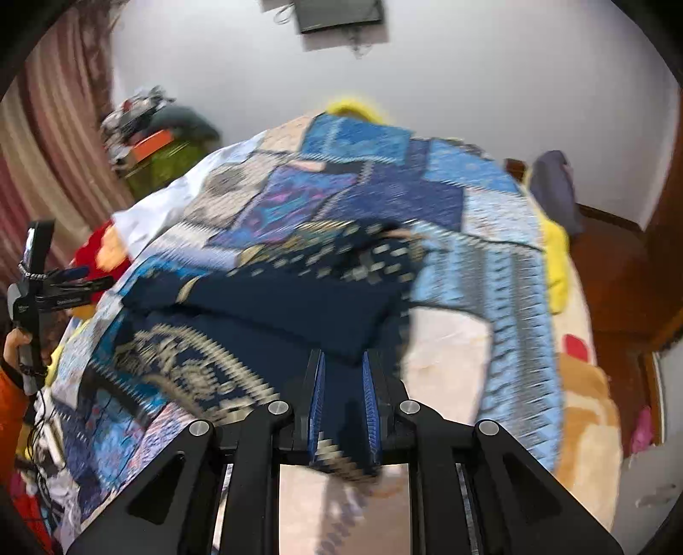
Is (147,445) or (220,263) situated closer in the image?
(147,445)

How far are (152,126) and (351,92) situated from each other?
1.147 meters

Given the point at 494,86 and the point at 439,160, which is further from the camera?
the point at 494,86

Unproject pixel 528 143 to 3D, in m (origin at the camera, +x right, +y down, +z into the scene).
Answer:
(0.974, -0.761, 0.969)

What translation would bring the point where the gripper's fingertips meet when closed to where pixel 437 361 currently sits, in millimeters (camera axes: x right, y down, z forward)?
(82, 29, 88)

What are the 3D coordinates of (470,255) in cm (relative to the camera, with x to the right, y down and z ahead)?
(15.9, -4.1, 29.9)

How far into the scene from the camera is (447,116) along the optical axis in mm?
1036

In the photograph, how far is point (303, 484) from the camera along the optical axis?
0.168 m

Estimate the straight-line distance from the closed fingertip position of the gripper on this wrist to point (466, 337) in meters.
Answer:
0.139

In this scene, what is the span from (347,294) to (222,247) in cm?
28.3

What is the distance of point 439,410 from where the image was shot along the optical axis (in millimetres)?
191

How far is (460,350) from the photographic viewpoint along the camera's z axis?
0.212m

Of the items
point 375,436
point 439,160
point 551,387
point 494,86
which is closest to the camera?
point 375,436

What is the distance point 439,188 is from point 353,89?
41.83 inches

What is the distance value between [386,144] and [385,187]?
203mm

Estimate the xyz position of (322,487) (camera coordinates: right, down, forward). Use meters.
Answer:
(-0.017, 0.160, 0.165)

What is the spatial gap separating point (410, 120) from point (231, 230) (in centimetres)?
113.9

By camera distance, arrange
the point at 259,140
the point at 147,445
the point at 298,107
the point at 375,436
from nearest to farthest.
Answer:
the point at 375,436 < the point at 147,445 < the point at 259,140 < the point at 298,107

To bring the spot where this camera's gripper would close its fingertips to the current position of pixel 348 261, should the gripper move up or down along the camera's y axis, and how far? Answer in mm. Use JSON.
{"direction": "up", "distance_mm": 63}

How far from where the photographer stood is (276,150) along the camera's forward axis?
57.9cm

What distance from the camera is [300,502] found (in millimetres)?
157

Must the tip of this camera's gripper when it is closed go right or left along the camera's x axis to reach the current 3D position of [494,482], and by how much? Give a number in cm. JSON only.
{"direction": "right", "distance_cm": 3.4}

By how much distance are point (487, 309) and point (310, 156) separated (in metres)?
0.513

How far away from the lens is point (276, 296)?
0.780 ft

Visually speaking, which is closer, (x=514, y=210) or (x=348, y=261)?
(x=348, y=261)

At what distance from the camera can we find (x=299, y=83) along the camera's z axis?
105.9cm

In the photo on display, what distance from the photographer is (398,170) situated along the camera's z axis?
1.618ft
